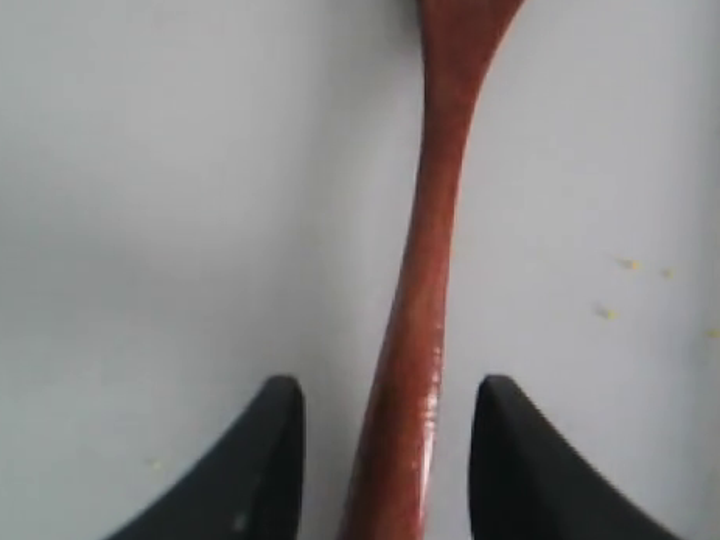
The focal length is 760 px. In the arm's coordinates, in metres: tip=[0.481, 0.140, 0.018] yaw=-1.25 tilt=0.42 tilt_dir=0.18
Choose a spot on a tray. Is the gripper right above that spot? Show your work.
Tray: at (136, 120)
Where the gripper would land: (392, 431)
Offset right in the picture ≈ -0.047 m
Offset up in the picture ≈ 0.052 m
Picture right, in the arm's axes = (cos(yaw), sin(yaw)) = (cos(-1.25), sin(-1.25)) = (0.315, -0.949)
Picture up, in the arm's axes = (-sin(yaw), cos(yaw)) = (0.949, 0.315)
Move = offset right · picture right + offset up · picture up = -0.047 · (0.315, -0.949) + 0.052 · (0.949, 0.315) = (0.035, 0.061) m
New position = tip + move = (0.481, 0.140) + (0.035, 0.061) = (0.516, 0.201) m
Length of the move = √(0.035² + 0.061²) = 0.070 m
Lined up (within 0.02 m)? 0.070 ≥ 0.02, so no
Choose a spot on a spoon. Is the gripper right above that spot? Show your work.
Spoon: at (433, 243)
Where the gripper would land: (392, 431)
Offset right in the picture ≈ 0.007 m
Offset up in the picture ≈ 0.029 m
Picture right, in the arm's axes = (cos(yaw), sin(yaw)) = (cos(-1.25), sin(-1.25)) = (0.315, -0.949)
Picture up, in the arm's axes = (-sin(yaw), cos(yaw)) = (0.949, 0.315)
Move = offset right · picture right + offset up · picture up = 0.007 · (0.315, -0.949) + 0.029 · (0.949, 0.315) = (0.030, 0.002) m
New position = tip + move = (0.481, 0.140) + (0.030, 0.002) = (0.511, 0.142) m
Length of the move = √(0.030² + 0.002²) = 0.030 m
Lined up (within 0.02 m)? 0.030 ≥ 0.02, so no
